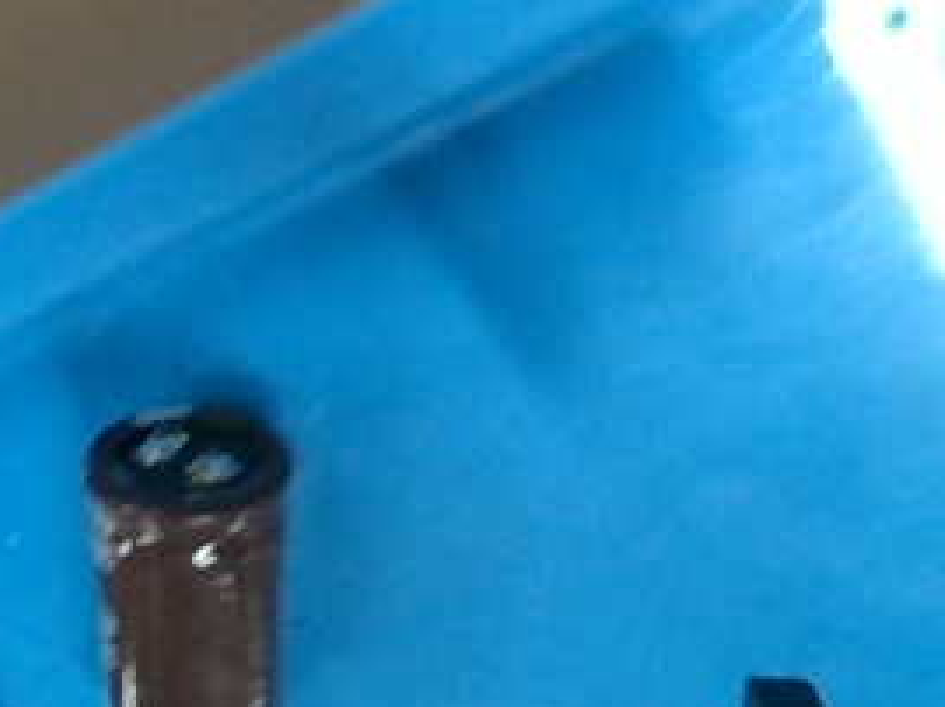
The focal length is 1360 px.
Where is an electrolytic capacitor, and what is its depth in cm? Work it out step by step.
Pixel: (187, 477)
Endpoints: (103, 628), (278, 628)
Size in pixels = 278 - 103 = 175 px
Real size ~ 2.5 cm
Distance from the camera = focal length * real size / size in pixels = 1360 * 2.5 / 175 = 19.4 cm
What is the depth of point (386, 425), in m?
0.200
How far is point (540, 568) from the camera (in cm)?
20.8
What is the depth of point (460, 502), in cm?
20.4
